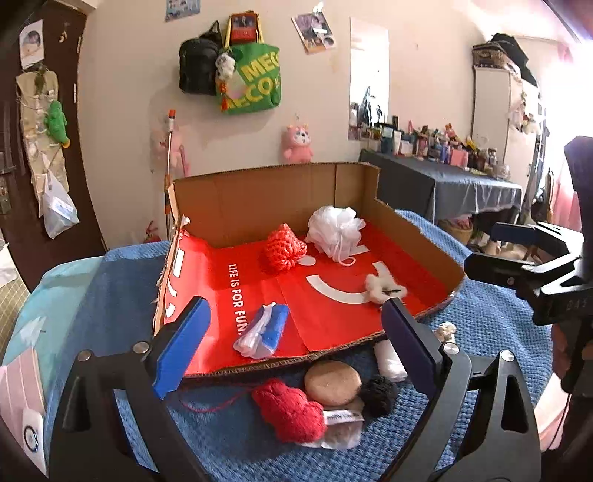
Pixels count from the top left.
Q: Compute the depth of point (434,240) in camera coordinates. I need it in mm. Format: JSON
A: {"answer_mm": 431}
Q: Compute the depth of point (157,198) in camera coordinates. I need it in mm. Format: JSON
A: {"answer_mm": 1216}
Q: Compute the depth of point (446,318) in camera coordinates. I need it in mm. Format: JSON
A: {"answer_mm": 252}
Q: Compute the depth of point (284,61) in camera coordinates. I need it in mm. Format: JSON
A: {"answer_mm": 1004}
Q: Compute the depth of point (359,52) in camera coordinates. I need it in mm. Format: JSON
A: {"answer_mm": 1042}
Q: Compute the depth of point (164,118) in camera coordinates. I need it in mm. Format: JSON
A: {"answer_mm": 996}
